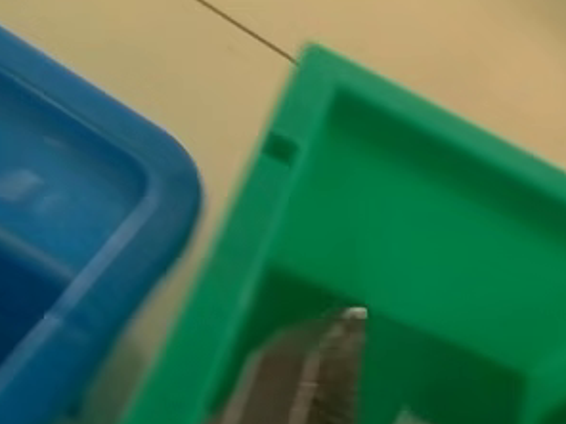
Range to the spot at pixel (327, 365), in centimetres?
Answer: The camera sees the spot at pixel (327, 365) at a depth of 8 cm.
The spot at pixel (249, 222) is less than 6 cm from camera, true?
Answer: No.
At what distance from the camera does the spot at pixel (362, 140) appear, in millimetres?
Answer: The spot at pixel (362, 140) is at a depth of 179 mm.
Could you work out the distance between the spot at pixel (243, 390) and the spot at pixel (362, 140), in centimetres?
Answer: The direct distance between the spot at pixel (243, 390) and the spot at pixel (362, 140) works out to 11 cm.
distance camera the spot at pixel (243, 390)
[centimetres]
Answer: Relative to the camera, the spot at pixel (243, 390) sits at a depth of 7 cm.
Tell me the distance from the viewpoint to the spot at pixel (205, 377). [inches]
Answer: Seen from the camera, the spot at pixel (205, 377) lies at a depth of 5 in.
